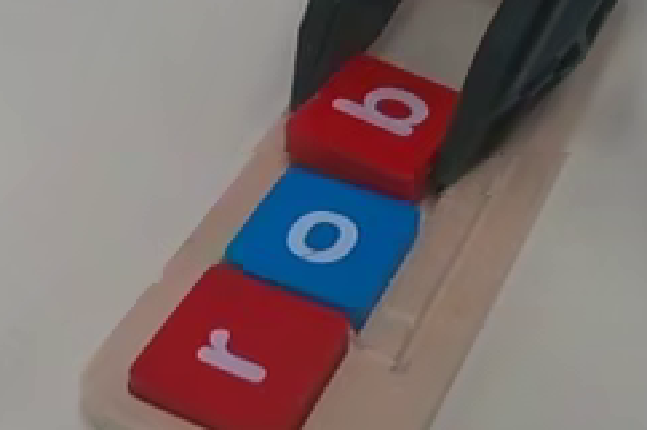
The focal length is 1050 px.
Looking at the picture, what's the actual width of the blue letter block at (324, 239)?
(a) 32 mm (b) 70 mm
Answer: a
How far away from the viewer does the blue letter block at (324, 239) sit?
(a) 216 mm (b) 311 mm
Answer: a
